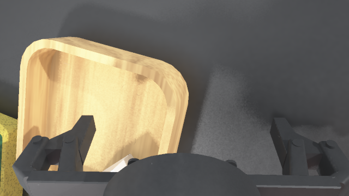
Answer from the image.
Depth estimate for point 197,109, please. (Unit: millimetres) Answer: 176 millimetres.
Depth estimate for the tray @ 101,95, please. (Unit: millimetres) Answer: 191 millimetres.
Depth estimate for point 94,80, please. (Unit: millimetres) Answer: 189 millimetres.
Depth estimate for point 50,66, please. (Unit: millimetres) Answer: 197 millimetres.
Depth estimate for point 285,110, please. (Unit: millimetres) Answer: 160 millimetres.
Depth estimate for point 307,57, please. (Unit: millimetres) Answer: 151 millimetres.
